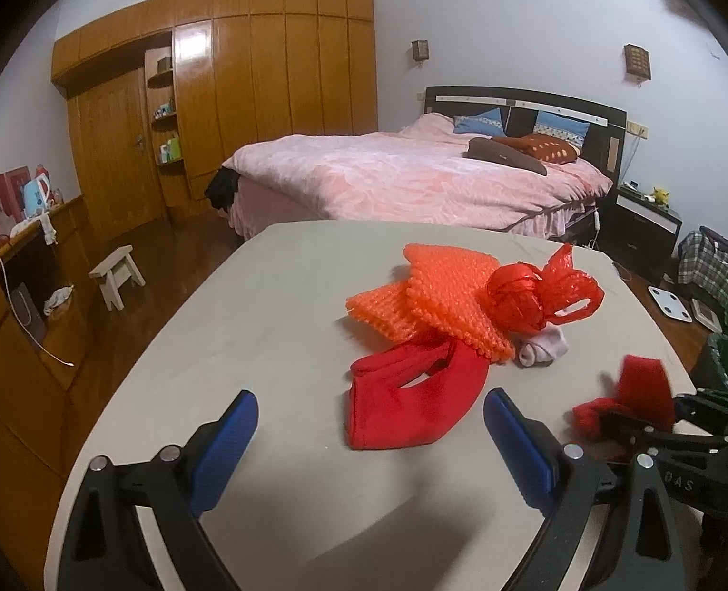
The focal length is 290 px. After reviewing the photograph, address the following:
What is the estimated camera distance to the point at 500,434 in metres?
0.09

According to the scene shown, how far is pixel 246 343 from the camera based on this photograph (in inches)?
9.20

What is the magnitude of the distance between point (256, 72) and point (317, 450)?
3.15 meters

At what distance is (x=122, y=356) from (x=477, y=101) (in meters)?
2.98

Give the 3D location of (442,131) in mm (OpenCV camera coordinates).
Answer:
(609, -1300, 1977)

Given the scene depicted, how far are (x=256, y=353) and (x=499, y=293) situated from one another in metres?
0.19

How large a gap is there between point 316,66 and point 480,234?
315.0 centimetres

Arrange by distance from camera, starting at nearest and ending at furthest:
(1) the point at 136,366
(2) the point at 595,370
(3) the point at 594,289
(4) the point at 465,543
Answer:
(4) the point at 465,543
(3) the point at 594,289
(2) the point at 595,370
(1) the point at 136,366

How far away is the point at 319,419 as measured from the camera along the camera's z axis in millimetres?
173

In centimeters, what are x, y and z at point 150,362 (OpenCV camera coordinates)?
(-20.1, 6.0, 21.5)

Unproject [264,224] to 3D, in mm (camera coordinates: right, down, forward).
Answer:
(-386, -278, 1067)

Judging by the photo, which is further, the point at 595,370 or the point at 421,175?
the point at 421,175

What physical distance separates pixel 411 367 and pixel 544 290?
4.04 inches

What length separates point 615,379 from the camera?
16.9cm

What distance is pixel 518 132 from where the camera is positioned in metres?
1.74

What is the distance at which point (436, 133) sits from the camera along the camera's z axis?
198.6 centimetres

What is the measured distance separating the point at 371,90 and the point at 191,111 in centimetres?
204.2

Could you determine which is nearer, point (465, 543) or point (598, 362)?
point (465, 543)

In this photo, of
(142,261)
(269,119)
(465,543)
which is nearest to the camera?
(465,543)

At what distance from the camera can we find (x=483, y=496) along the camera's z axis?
121 mm

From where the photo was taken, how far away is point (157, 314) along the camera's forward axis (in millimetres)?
1148

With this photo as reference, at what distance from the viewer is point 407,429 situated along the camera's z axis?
0.498 ft

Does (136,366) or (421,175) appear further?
(421,175)
